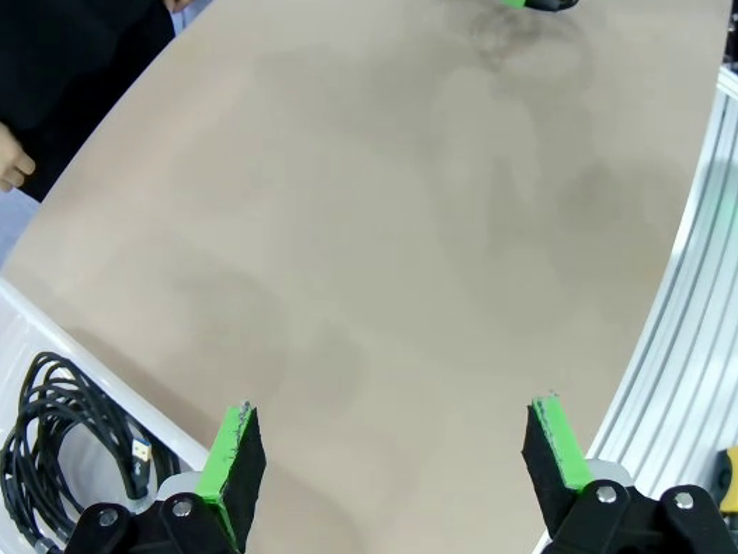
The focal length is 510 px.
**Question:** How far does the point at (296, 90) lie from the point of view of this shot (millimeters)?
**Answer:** Depth: 504 mm.

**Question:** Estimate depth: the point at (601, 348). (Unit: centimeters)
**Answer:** Around 41.3 cm.

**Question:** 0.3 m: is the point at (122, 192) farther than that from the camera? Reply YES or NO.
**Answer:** YES

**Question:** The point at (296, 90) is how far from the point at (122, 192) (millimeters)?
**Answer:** It's about 210 mm.

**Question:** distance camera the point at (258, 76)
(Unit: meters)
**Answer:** The camera is 0.513 m from the point at (258, 76).

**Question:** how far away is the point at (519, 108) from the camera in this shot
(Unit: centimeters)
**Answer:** Looks like 48.7 cm.

